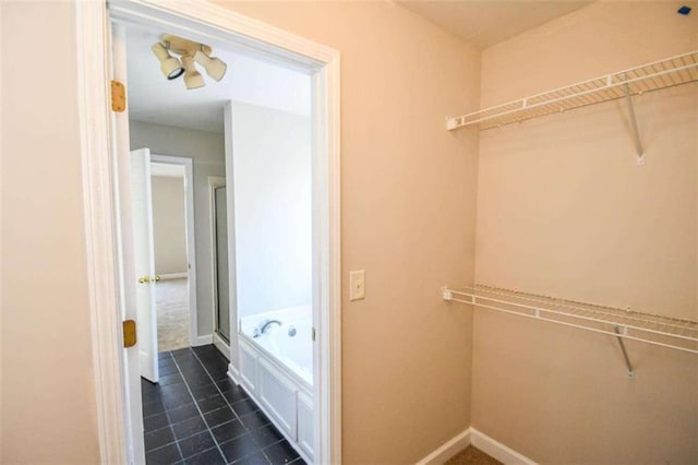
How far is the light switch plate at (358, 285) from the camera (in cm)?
136.5
